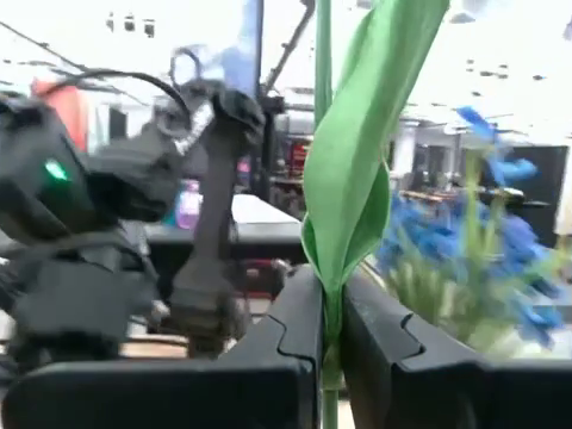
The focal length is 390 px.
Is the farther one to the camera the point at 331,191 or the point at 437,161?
the point at 437,161

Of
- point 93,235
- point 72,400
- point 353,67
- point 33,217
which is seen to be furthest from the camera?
point 93,235

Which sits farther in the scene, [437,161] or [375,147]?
[437,161]

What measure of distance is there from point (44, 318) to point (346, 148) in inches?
8.70

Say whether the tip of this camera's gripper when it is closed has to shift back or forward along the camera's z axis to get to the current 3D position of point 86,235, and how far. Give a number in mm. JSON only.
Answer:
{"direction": "forward", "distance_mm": 149}

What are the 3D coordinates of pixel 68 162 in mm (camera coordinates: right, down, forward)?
(-134, -32, 238)

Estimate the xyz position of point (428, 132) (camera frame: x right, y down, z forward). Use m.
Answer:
(1.594, -0.913, 4.302)

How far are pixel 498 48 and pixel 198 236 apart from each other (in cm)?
417.9

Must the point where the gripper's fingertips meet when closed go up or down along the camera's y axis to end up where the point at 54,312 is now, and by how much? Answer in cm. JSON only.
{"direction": "down", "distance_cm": 3.9}

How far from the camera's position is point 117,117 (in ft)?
11.987

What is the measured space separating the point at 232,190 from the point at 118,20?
11.599 ft

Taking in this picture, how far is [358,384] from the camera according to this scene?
8.2 centimetres

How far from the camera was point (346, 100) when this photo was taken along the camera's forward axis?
88 millimetres

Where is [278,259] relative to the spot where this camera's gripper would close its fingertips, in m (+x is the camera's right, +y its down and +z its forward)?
(-0.030, 0.089, 0.826)

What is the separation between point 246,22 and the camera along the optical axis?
29.27 inches

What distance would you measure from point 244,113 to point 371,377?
470 mm

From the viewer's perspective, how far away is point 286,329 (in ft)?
0.222

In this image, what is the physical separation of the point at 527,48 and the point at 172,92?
4287 millimetres

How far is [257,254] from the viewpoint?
0.924m

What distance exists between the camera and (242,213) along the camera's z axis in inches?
44.77

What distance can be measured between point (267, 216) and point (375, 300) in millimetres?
1057

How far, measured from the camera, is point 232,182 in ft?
1.731

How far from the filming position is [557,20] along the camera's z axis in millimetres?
3485

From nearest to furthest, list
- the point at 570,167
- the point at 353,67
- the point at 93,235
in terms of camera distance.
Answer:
the point at 353,67
the point at 93,235
the point at 570,167

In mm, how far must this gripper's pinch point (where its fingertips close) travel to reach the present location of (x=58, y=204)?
199

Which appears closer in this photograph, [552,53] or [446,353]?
[446,353]

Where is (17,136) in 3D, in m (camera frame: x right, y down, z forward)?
(-0.158, -0.046, 0.227)
